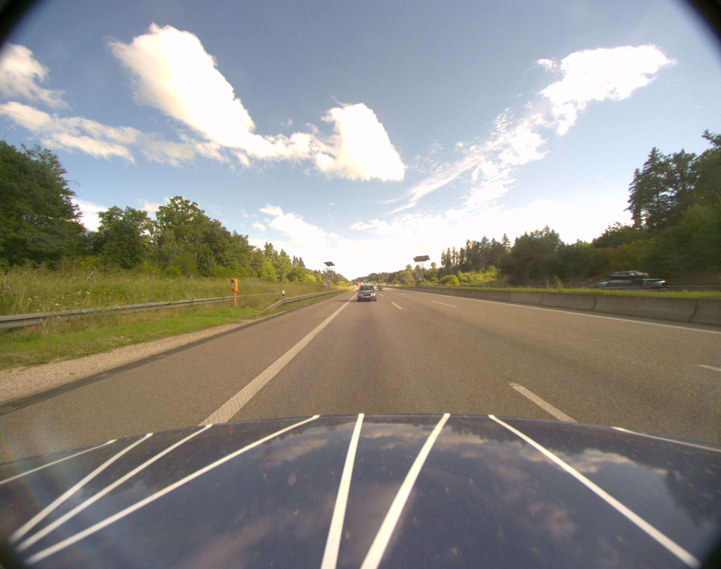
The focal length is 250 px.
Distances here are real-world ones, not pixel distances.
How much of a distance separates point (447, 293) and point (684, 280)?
21.3m

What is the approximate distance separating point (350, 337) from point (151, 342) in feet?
19.1

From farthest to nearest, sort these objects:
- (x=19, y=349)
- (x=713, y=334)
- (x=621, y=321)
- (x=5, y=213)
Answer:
(x=5, y=213), (x=621, y=321), (x=713, y=334), (x=19, y=349)

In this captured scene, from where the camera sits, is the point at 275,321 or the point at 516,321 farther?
the point at 275,321

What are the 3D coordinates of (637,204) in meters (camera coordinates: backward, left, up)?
(-76.20, -82.89, 24.94)

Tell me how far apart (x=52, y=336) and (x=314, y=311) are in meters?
11.1

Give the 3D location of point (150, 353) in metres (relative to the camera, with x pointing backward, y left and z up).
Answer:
(-6.66, 5.55, -1.74)

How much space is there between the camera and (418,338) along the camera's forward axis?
760 centimetres

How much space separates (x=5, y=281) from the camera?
31.6ft

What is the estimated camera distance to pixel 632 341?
21.6ft

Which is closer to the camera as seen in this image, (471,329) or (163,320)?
(471,329)

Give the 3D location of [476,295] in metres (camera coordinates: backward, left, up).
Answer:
(-24.50, -11.11, -0.76)

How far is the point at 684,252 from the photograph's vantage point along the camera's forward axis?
2726 centimetres

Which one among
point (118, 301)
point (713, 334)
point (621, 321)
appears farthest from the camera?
point (118, 301)

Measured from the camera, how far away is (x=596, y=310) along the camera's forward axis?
11.5 m

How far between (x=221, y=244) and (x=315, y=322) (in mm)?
67403

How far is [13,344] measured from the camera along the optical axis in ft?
20.8

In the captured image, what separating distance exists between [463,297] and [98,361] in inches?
1014

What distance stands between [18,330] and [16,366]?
2.34 metres

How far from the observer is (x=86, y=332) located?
7.51 m

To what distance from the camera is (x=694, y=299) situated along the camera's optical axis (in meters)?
8.33

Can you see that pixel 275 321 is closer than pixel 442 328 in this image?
No

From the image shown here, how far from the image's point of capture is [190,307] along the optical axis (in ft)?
43.6
